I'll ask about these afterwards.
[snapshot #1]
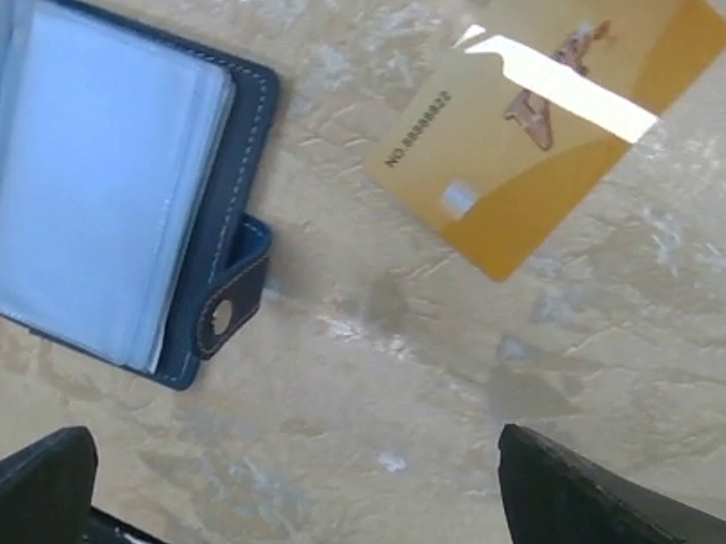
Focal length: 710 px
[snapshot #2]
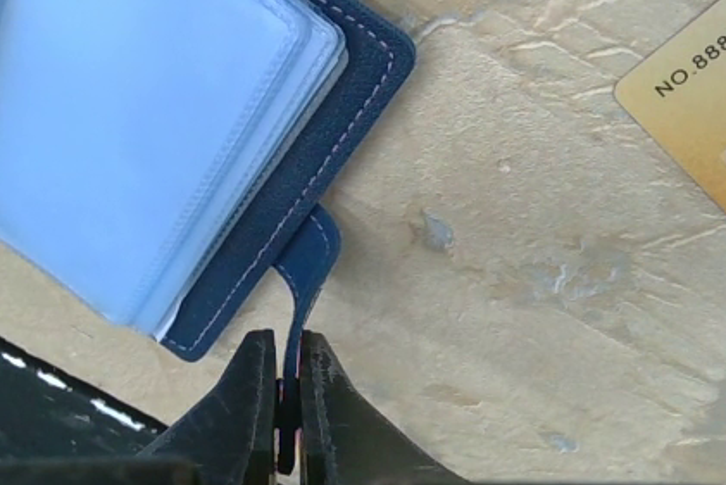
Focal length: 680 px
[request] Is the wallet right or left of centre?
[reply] left
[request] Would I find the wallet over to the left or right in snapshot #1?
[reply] left
